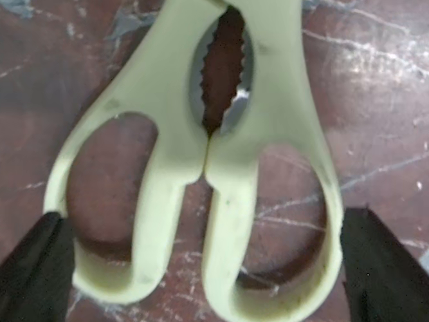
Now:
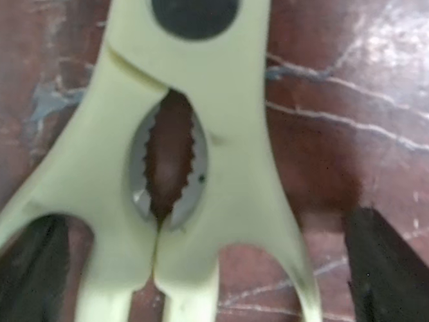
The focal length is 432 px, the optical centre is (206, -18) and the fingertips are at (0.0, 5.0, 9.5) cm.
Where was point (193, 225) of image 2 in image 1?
[241, 125]
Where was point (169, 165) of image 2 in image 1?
[221, 78]
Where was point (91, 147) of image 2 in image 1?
[163, 55]
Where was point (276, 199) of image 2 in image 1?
[309, 105]
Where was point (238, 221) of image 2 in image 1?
[277, 123]
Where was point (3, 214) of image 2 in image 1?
[85, 116]
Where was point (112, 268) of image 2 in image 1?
[172, 158]
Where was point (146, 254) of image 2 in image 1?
[200, 150]
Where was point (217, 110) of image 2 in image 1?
[264, 25]
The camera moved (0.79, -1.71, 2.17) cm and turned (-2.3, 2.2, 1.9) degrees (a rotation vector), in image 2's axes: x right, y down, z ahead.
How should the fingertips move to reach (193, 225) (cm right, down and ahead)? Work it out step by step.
Same point in image 1: (241, 125)
Lens distortion: small
Without the rotation = (241, 125) rotated by (2.3, -2.2, -1.9) degrees = (228, 105)
Shift in y = 105 − 225 = -120 px
Pixels from centre = 105 − (-18) = 123 px
Depth = (focal length × move down − pixels from centre × move ahead) / shift = (432 × (-1.71) − 123 × 2.17) / (-120) = (-738.72 − 266.91) / (-120) = -1005.63 / (-120) = 8.4 cm
Right of the camera ≈ -0.2 cm
Down from the camera ≈ 4.4 cm
Offset = (right, down, depth) − fingertips = (-0.2, 4.4, 8.4) − (0.0, 5.0, 9.5) = (-0.2, -0.6, -1.1) cm
Between the fingers? maybe
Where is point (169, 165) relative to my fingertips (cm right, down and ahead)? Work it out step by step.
Same point in image 1: (221, 78)
Lens distortion: small
Without the rotation = (221, 78) rotated by (2.3, -2.2, -1.9) degrees = (207, 60)
Shift in y = 60 − 165 = -105 px
Pixels from centre = 60 − (-18) = 78 px
Depth = (focal length × move down − pixels from centre × move ahead) / shift = (432 × (-1.71) − 78 × 2.17) / (-105) = (-738.72 − 169.26) / (-105) = -907.98 / (-105) = 8.6 cm
Right of the camera ≈ -0.7 cm
Down from the camera ≈ 3.4 cm
Offset = (right, down, depth) − fingertips = (-0.7, 3.4, 8.6) − (0.0, 5.0, 9.5) = (-0.7, -1.6, -0.9) cm
Between the fingers? no
